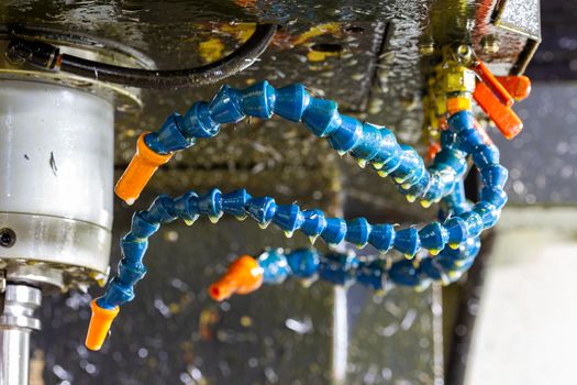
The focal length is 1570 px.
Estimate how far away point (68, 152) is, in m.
0.845
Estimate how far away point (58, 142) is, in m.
0.842
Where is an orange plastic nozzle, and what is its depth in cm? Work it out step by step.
Pixel: (139, 172)
Endpoints: (122, 199), (152, 150)
Size in the image = √((152 − 122)² + (199 − 150)²) = 57 px
Actual size ≈ 3.0 cm
Distance from the camera = focal length × actual size ÷ size in the image = 1570 × 3.0 ÷ 57 = 82.6 cm
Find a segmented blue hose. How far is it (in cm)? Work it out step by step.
Pixel: (314, 220)
Endpoints: (136, 213), (502, 190)
Size in the image = √((502 − 136)² + (213 − 190)²) = 367 px
Actual size ≈ 19.2 cm
Distance from the camera = focal length × actual size ÷ size in the image = 1570 × 19.2 ÷ 367 = 82.1 cm
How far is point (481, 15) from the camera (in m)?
0.812
